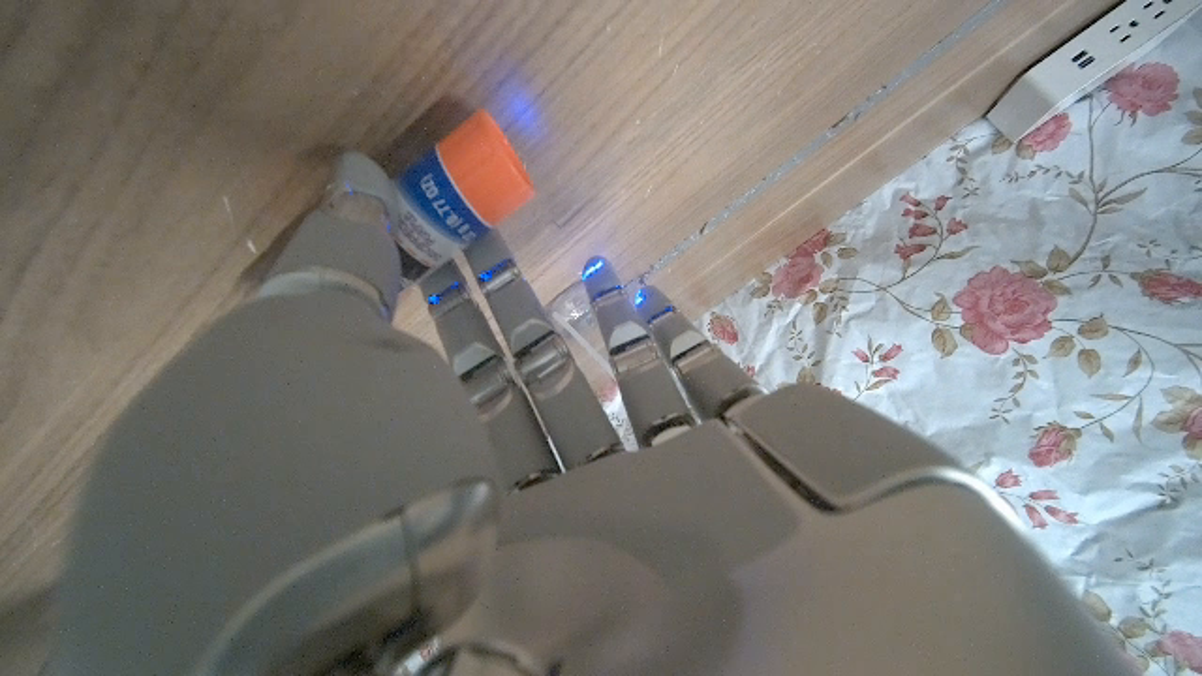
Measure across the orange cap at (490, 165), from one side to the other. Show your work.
True size ≈ 1.8 cm
Edge pixels: (458, 187), (513, 150)
Size in pixels = √((513 - 458)² + (187 - 150)²) = 66 px
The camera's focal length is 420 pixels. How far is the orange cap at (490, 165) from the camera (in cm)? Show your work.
Distance = focal length · true size / size in pixels = 420 · 1.8 / 66 = 11.5 cm
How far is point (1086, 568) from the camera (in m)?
0.392
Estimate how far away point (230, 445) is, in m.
0.043
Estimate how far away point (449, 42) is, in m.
0.116
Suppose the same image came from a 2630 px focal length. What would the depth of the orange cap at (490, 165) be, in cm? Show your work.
Distance = focal length · true size / size in pixels = 2630 · 1.8 / 66 = 71.7 cm
